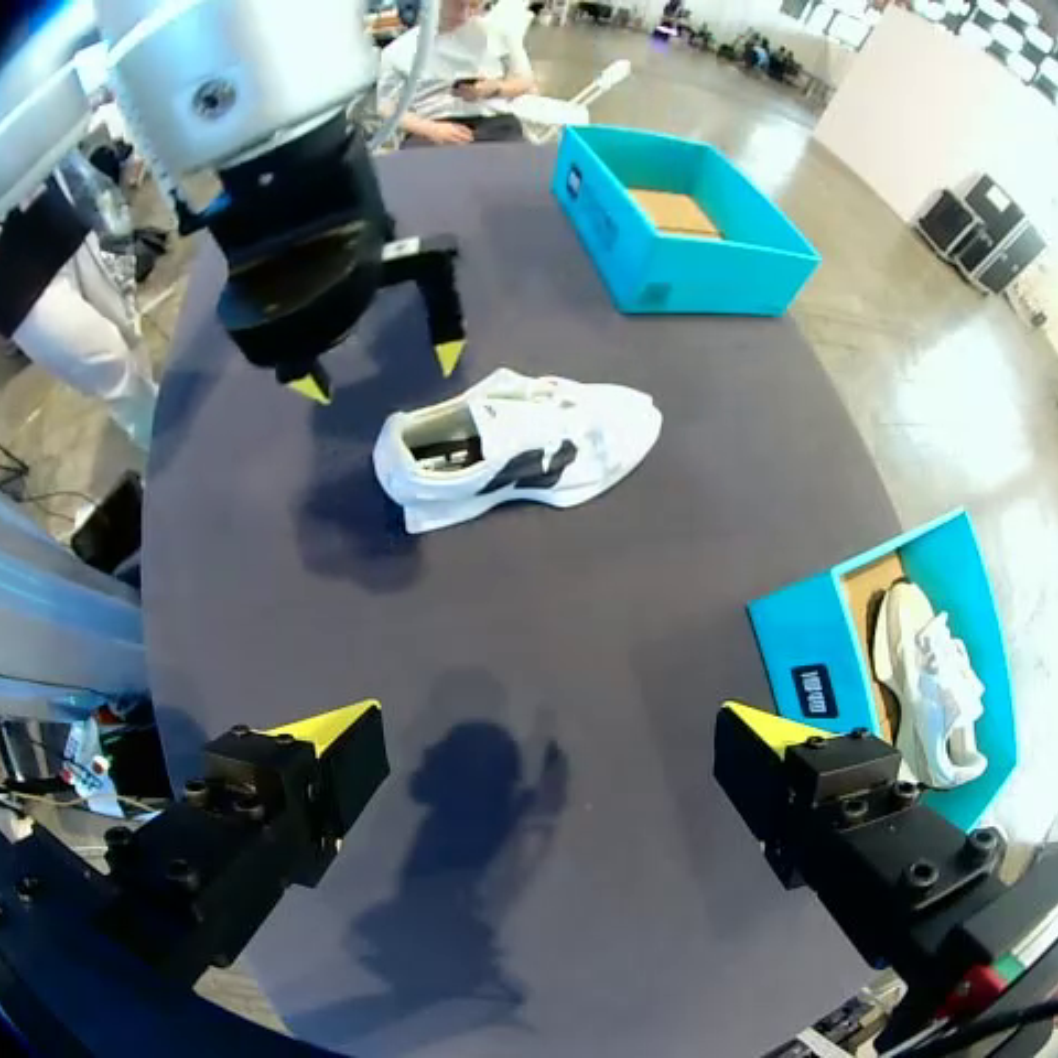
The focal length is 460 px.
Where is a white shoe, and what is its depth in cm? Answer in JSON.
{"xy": [523, 452], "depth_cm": 38.3}
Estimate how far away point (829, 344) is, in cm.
185.1
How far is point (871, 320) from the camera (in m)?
2.05
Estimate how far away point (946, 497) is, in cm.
172.8
